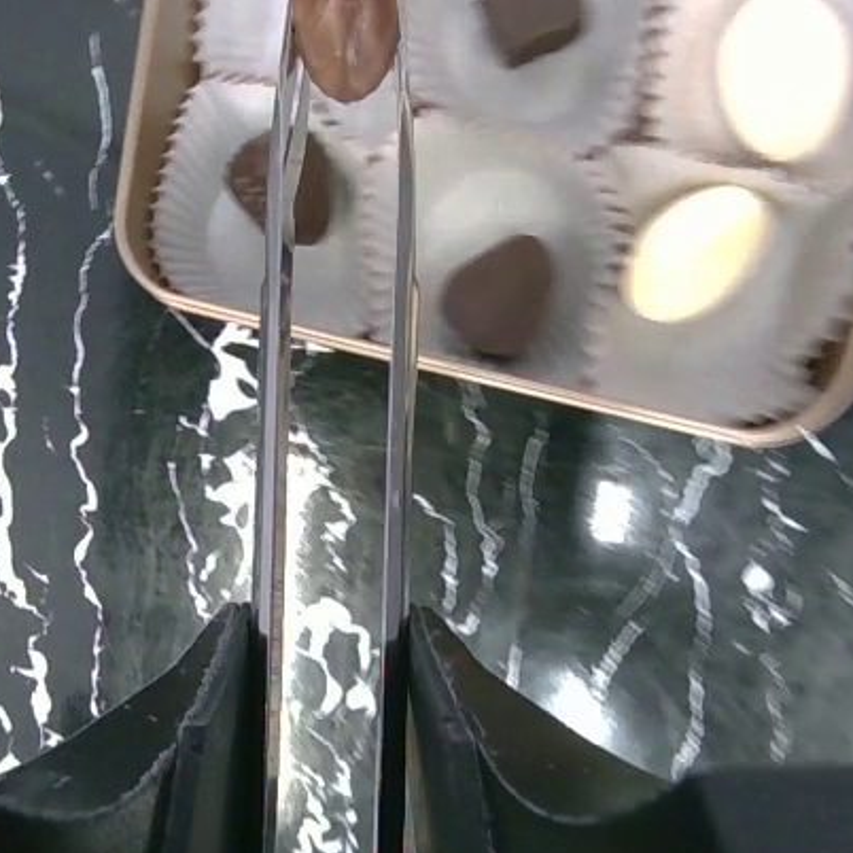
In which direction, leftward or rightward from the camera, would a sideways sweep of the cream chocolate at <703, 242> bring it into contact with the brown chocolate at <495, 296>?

Leftward

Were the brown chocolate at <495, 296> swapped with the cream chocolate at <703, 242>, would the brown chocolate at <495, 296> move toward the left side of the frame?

No

